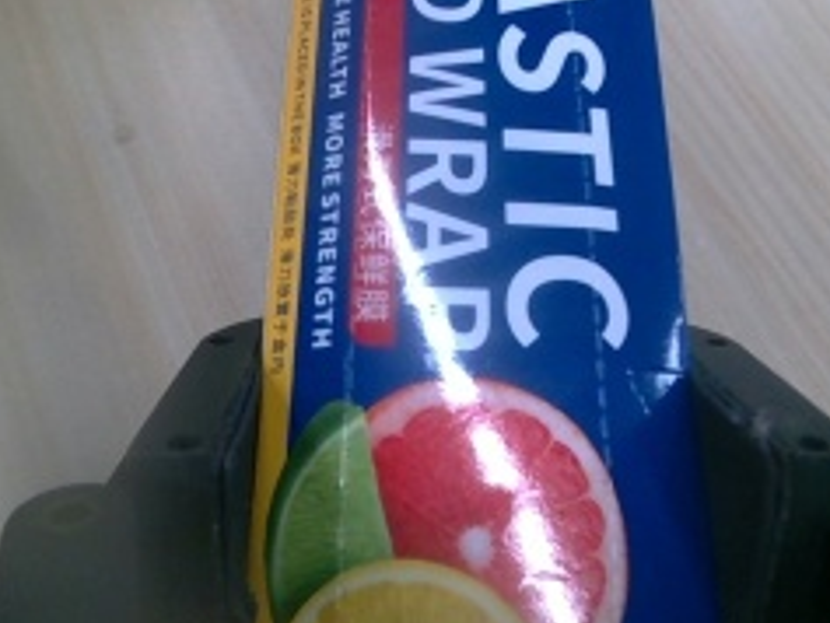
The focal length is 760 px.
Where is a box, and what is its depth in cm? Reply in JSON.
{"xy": [481, 561], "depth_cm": 6.7}
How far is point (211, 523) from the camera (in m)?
0.065
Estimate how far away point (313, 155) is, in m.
0.083
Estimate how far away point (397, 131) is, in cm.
8.3
